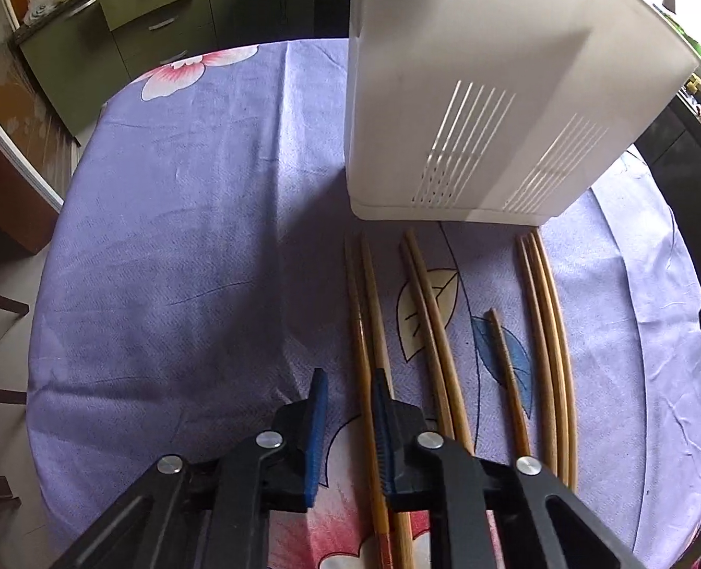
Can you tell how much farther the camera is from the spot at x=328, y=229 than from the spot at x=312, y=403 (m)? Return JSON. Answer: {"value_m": 0.07}
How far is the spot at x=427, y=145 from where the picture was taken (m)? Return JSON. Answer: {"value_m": 0.12}
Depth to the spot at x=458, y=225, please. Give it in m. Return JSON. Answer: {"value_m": 0.18}
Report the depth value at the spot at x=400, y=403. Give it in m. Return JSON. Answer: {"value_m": 0.10}
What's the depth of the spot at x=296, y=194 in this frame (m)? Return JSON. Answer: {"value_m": 0.18}
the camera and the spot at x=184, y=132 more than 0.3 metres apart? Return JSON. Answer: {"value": false}
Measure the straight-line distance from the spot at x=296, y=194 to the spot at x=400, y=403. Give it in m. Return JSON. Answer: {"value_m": 0.13}
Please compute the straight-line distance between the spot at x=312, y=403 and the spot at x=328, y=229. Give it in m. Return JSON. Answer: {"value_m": 0.10}
